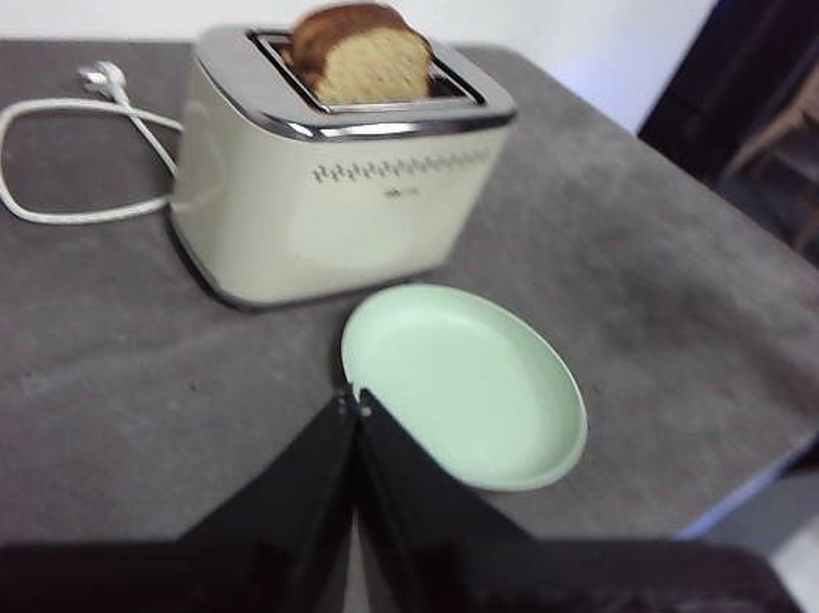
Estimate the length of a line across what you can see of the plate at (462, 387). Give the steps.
Physical size ≈ 20.3 cm
Edge pixels: (358, 308), (578, 462)
Apparent size = √((578 − 358)² + (462 − 308)²) = 269 px
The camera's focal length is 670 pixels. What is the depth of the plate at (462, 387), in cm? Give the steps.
Distance from the camera = focal length × physical size ÷ apparent size = 670 × 20.3 ÷ 269 = 50.6 cm
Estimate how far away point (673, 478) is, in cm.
53.9
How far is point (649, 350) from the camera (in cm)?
65.4
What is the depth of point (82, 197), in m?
0.591
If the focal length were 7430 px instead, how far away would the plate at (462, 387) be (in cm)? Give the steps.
Distance from the camera = focal length × physical size ÷ apparent size = 7430 × 20.3 ÷ 269 = 560.7 cm
